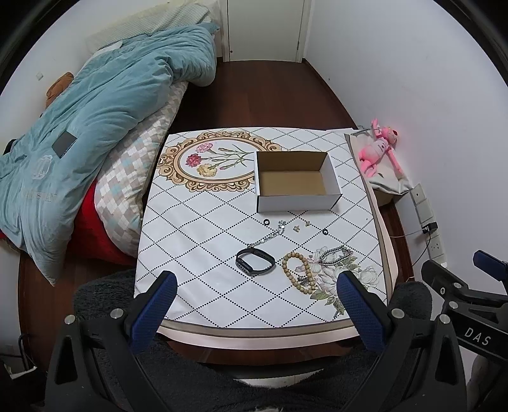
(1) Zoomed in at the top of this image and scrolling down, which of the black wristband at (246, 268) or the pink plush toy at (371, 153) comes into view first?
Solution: the pink plush toy
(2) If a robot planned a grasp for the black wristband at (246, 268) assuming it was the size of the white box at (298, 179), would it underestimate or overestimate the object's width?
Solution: overestimate
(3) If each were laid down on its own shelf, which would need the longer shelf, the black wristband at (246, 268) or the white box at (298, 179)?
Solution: the white box
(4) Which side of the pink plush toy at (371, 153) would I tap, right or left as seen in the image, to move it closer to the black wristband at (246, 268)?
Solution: right
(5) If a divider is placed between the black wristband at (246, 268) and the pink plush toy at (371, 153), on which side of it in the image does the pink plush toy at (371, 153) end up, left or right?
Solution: right
